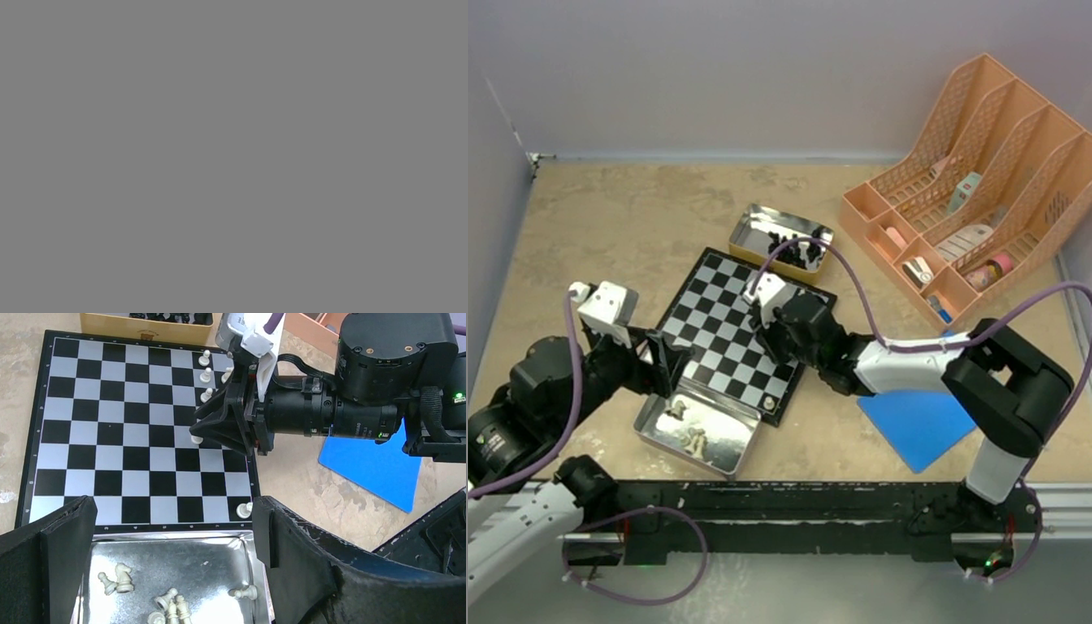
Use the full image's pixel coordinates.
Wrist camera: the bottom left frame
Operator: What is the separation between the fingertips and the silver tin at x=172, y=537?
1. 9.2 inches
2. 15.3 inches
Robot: 1. 9.2 inches
